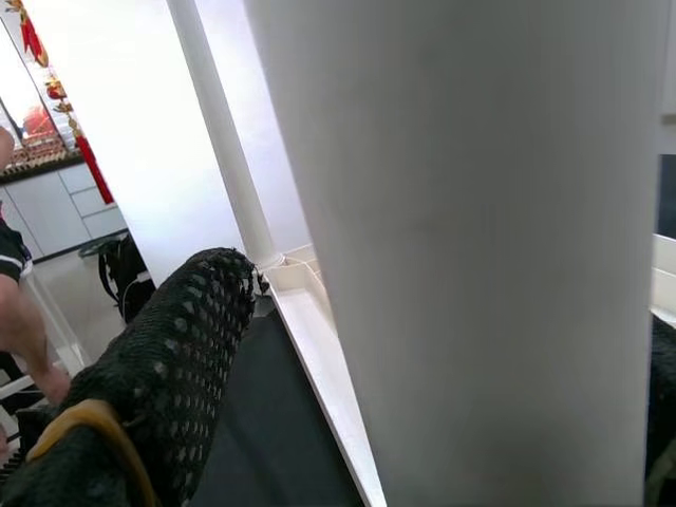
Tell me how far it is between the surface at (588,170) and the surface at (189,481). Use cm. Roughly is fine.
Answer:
approx. 7 centimetres
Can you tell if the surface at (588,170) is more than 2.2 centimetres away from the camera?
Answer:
yes
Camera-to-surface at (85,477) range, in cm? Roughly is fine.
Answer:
approx. 6 centimetres
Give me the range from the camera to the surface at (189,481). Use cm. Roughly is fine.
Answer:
approx. 6 centimetres
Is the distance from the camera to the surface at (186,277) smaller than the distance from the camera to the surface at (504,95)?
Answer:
no
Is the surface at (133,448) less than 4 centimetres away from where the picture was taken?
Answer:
no
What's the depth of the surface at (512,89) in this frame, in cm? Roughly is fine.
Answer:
approx. 5 centimetres
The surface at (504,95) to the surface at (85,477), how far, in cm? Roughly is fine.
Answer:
approx. 7 centimetres
